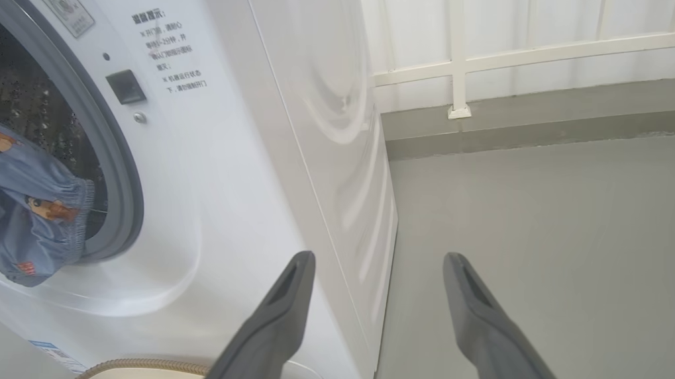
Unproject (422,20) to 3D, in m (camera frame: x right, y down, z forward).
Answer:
(0.224, -0.447, 0.867)

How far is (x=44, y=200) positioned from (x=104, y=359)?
0.316 meters

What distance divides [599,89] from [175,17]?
1.119 metres

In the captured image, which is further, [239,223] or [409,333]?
[409,333]

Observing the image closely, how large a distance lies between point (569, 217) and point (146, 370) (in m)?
0.759

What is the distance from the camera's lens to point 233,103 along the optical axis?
0.683 feet

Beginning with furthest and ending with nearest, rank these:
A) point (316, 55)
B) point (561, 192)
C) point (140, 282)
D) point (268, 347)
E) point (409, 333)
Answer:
1. point (561, 192)
2. point (409, 333)
3. point (140, 282)
4. point (316, 55)
5. point (268, 347)

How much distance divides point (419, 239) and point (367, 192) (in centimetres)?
25.3

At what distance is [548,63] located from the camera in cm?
90.6

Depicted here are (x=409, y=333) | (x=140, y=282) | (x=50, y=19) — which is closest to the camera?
(x=50, y=19)

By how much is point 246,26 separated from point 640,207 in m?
0.751

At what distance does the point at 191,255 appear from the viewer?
316 millimetres

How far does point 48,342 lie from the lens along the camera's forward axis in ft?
1.693

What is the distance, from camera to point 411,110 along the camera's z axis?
1037 mm

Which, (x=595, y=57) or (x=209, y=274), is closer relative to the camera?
(x=209, y=274)

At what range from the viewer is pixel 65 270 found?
40.5cm

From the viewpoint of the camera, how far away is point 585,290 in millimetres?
465

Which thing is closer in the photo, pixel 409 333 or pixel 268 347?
pixel 268 347

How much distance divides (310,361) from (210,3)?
36.0 cm

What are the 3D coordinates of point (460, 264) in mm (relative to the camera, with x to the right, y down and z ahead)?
(36, 22, 92)

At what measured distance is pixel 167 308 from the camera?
1.204ft

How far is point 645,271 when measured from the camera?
459mm

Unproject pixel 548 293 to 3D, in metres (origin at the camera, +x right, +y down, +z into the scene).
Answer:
(0.338, 0.167, 0.481)
